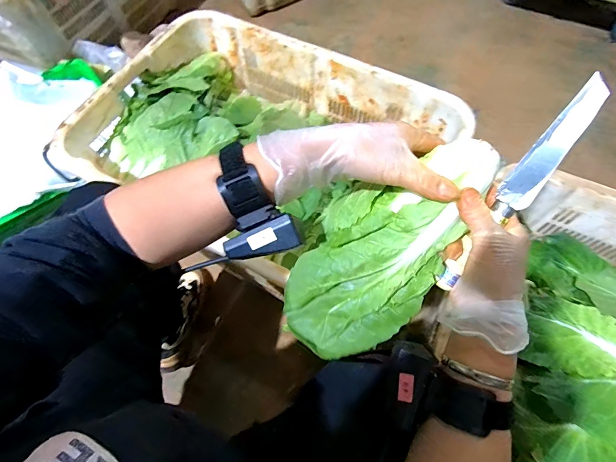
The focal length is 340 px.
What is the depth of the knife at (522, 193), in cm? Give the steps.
Edges: (606, 84), (437, 287)
Actual size across the view ≈ 22.6 cm
Apparent size = √((606 - 437)² + (287 - 84)²) = 264 px
Depth = focal length · actual size / apparent size = 340 · 22.6 / 264 = 29.1 cm
